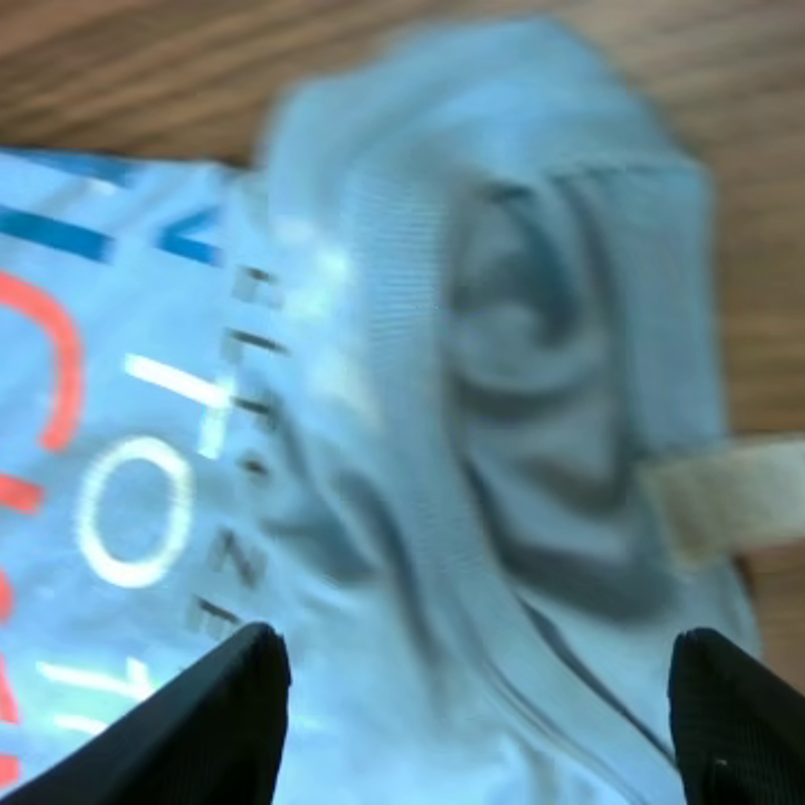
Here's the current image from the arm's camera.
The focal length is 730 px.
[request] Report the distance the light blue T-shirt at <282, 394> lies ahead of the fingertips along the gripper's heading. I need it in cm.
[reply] Roughly 10 centimeters.
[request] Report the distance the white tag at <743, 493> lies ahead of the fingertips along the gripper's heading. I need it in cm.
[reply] Roughly 10 centimeters.
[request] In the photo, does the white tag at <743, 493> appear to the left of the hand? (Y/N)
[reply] N
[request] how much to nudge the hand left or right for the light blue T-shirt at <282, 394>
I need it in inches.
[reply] Looks like 2 inches left.
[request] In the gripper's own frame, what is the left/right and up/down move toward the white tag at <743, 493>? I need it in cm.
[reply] It's 7 centimeters right and 4 centimeters down in the gripper's frame.
